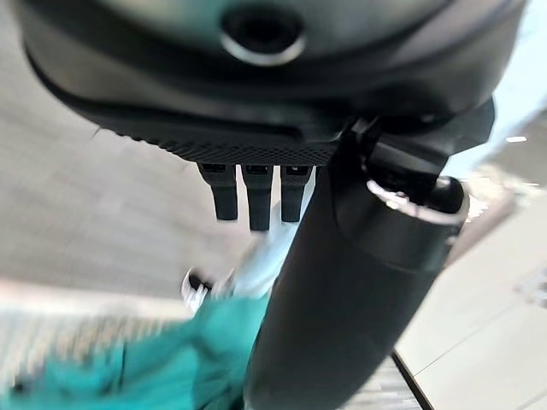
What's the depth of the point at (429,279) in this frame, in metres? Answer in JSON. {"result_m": 0.070}
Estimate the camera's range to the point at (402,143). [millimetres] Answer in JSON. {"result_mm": 66}
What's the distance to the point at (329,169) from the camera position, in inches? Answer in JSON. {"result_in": 3.0}
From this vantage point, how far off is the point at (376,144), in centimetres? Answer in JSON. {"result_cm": 6.8}
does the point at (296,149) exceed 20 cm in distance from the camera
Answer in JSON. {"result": false}
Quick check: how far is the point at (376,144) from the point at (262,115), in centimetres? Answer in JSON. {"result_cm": 3.1}
